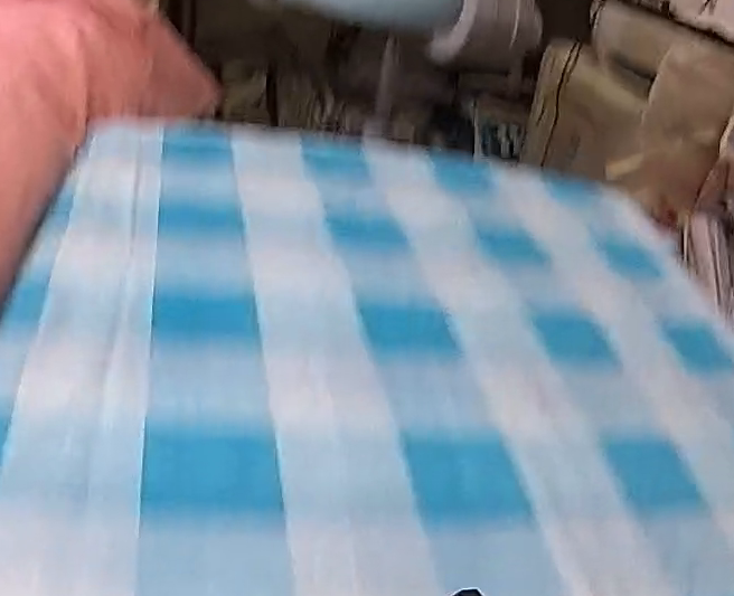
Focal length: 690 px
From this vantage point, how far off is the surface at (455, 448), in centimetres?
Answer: roughly 31 centimetres
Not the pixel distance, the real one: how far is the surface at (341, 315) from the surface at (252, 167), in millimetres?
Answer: roughly 191 millimetres
